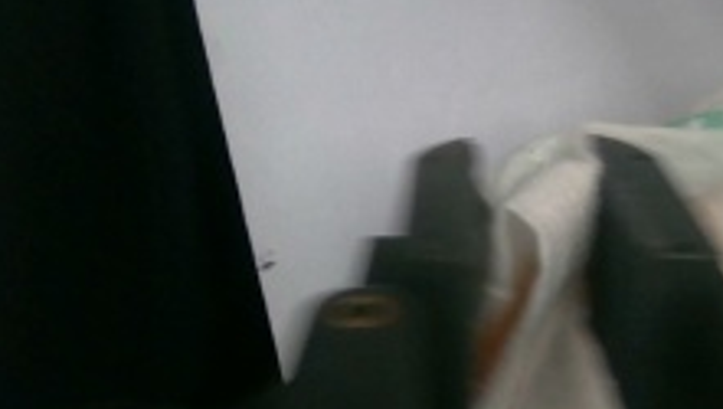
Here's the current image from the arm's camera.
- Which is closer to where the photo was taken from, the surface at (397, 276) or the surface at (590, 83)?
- The nearer to the camera, of the surface at (397, 276) and the surface at (590, 83), is the surface at (397, 276).
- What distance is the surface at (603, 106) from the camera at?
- Along the camera's viewing axis, the surface at (603, 106) is 14cm out.
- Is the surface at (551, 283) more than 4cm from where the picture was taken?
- yes
